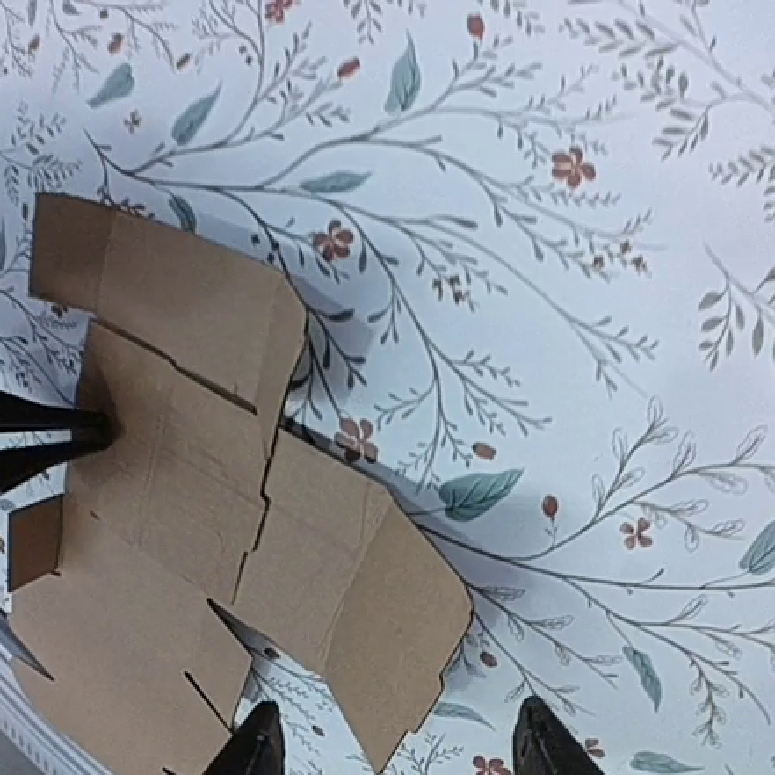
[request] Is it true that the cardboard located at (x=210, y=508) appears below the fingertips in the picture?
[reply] No
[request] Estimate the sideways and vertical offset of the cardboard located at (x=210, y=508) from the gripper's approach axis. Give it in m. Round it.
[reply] Left by 0.08 m and down by 0.06 m
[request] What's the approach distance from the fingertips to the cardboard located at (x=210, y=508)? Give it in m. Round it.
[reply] About 0.16 m
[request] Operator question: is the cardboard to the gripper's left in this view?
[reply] Yes
